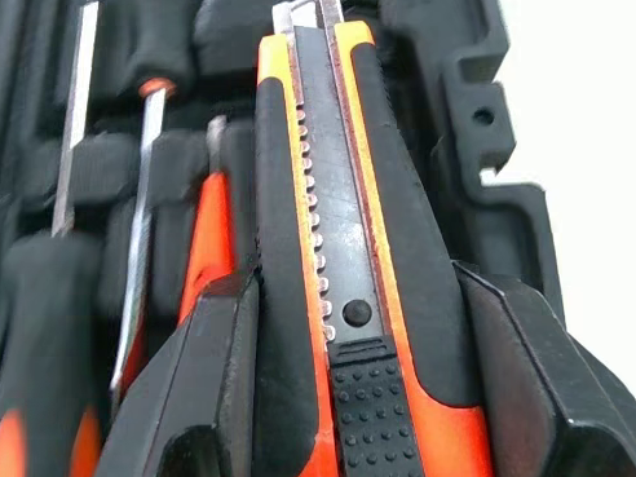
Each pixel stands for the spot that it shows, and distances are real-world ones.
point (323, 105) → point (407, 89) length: 4 cm
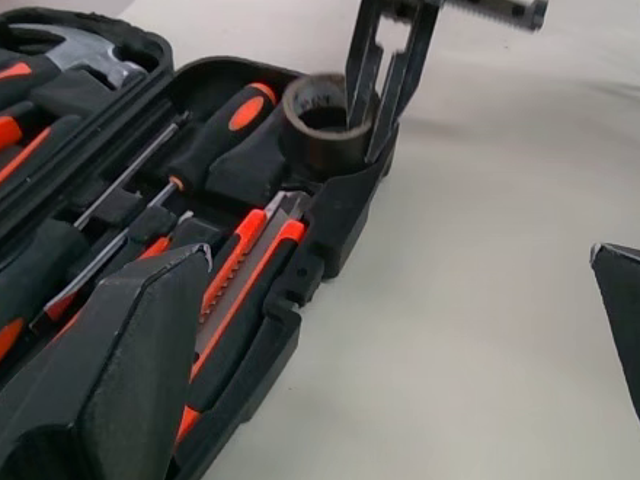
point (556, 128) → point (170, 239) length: 22 cm
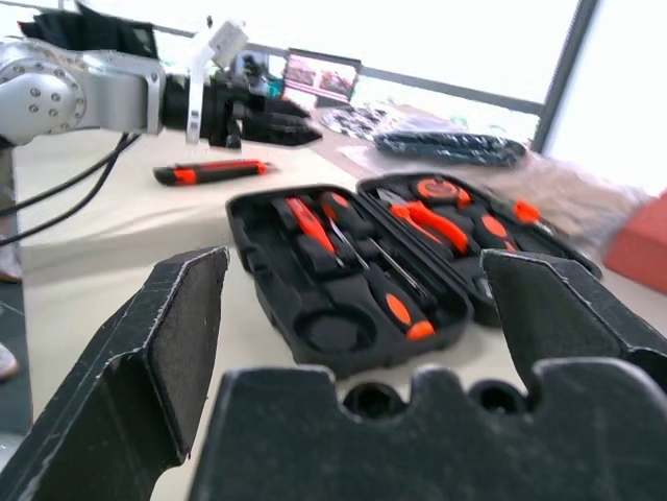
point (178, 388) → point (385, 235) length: 34 cm
